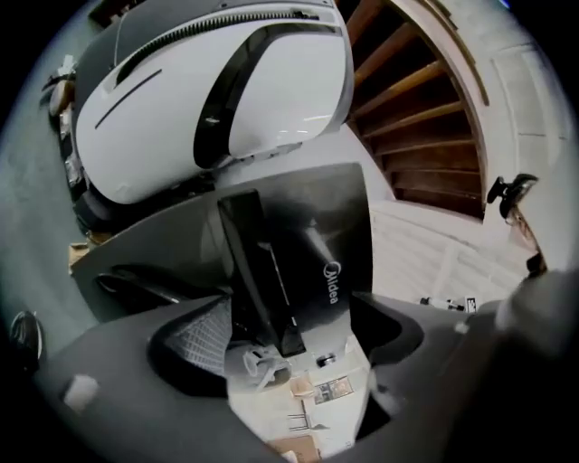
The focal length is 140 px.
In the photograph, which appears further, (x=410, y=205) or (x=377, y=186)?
(x=377, y=186)

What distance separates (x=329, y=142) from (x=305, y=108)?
137.4 cm

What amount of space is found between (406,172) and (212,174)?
2278 mm

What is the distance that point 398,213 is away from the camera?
63.34 inches

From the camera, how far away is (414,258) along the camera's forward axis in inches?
65.72

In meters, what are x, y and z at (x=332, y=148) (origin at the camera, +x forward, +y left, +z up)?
(1.398, -0.469, 0.946)

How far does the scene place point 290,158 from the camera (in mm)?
1396

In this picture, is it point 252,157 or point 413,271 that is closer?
point 252,157

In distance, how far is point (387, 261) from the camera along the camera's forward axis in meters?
2.343

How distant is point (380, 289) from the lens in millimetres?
2707

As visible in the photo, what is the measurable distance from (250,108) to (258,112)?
21 millimetres

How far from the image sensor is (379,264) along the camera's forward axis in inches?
103.45

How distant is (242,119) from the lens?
249 millimetres

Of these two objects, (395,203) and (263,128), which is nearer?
(263,128)

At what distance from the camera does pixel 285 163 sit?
140.7 centimetres

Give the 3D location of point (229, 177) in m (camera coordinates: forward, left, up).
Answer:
(1.375, 0.686, 0.589)

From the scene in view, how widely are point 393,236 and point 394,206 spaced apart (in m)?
0.696

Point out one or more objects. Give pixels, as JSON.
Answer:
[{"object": "drawer", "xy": [262, 272]}]
